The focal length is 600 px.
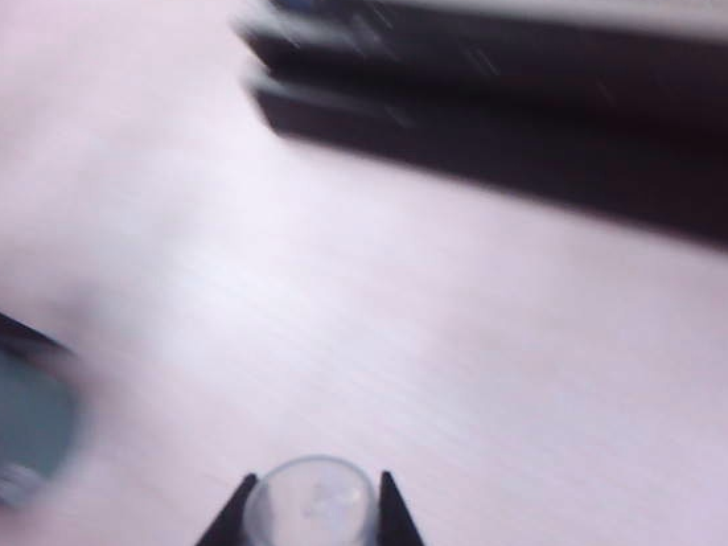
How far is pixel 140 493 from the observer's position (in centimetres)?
20.5

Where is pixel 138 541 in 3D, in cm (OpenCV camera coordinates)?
(-7.2, 8.5, 19.7)

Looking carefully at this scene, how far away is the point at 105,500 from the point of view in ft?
0.683

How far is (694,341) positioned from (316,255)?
128mm

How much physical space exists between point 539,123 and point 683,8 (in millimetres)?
47

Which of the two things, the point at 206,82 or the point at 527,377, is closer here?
the point at 527,377

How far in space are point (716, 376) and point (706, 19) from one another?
3.68 inches

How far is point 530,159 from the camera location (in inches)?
7.38

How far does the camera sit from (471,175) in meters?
0.210

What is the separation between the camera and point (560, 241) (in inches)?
7.65

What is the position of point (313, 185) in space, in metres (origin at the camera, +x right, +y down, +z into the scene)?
(-0.020, -0.035, 0.243)

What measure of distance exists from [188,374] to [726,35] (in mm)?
197

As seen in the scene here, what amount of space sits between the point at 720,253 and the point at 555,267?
0.047m

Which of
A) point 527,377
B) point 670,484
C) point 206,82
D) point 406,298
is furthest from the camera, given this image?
point 206,82

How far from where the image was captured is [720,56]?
5.84 inches

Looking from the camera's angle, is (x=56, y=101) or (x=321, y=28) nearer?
(x=321, y=28)

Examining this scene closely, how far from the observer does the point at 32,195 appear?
0.303 metres

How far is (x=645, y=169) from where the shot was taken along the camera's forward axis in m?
0.168

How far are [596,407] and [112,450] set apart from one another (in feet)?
0.532

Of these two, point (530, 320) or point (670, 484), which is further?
point (530, 320)

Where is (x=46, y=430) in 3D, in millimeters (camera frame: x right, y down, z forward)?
(-107, 53, 209)

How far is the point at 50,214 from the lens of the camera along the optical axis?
0.291 meters

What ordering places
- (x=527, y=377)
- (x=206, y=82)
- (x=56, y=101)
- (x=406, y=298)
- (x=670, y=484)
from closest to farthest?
(x=670, y=484) < (x=527, y=377) < (x=406, y=298) < (x=206, y=82) < (x=56, y=101)
